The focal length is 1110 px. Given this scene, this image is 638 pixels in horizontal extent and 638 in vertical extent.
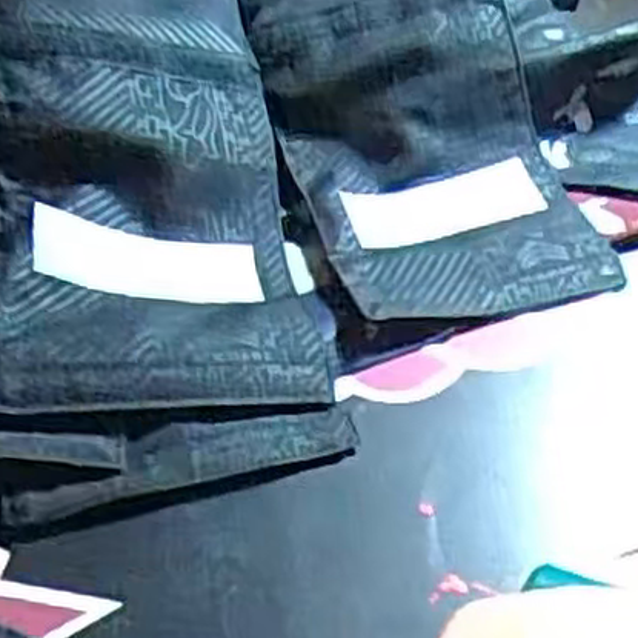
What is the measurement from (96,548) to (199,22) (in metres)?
0.284

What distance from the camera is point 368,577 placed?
0.430m

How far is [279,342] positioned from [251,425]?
0.042m

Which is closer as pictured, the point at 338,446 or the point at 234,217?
the point at 338,446

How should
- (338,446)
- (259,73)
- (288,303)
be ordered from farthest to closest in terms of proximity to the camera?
(259,73) > (288,303) > (338,446)

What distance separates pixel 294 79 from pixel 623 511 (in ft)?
3.420

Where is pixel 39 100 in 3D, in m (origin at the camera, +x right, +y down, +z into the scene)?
(-0.128, -0.100, 0.512)

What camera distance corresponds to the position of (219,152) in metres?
0.548

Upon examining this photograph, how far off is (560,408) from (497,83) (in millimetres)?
918

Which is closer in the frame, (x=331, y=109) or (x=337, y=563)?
(x=337, y=563)

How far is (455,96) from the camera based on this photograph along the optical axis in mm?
586

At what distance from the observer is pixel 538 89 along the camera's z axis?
0.617m

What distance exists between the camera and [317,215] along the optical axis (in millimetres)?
563

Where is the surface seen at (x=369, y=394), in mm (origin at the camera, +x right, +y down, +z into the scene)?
(23, 33, 494)

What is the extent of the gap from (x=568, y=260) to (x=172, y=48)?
0.225 m

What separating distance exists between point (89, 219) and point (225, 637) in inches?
8.22

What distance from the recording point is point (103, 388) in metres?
0.459

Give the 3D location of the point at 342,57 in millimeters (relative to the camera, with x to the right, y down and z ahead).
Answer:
(12, -142, 594)

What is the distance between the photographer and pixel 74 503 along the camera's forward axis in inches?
17.61

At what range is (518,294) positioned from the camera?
1.740 feet

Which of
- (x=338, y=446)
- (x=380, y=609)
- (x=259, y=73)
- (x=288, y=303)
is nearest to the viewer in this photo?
(x=380, y=609)

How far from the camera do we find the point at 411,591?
0.424 m

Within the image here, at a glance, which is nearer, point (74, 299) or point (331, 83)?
point (74, 299)
